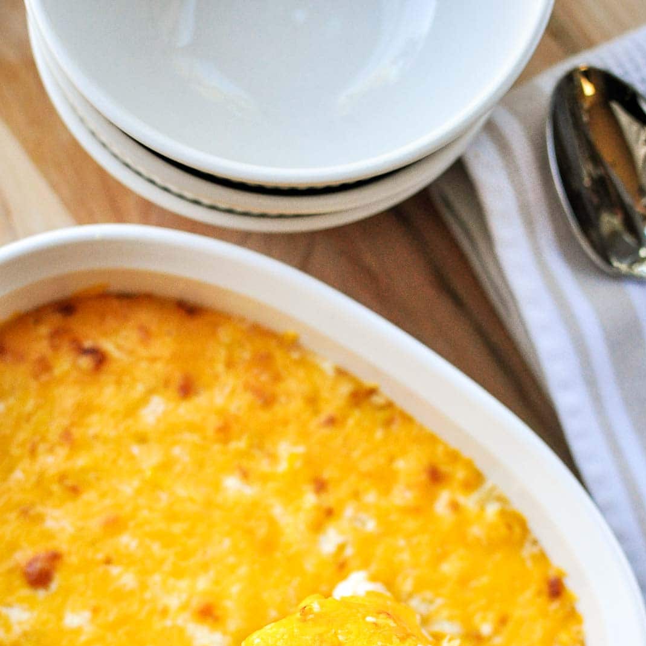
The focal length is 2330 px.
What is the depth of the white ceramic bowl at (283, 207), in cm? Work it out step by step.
Edges: (25, 12), (479, 131)
True size: about 12.7 cm
Size in pixels = sqrt((479 - 25)^2 + (131 - 12)^2) = 469 px
Depth = focal length * true size / size in pixels = 2330 * 12.7 / 469 = 63.1 cm
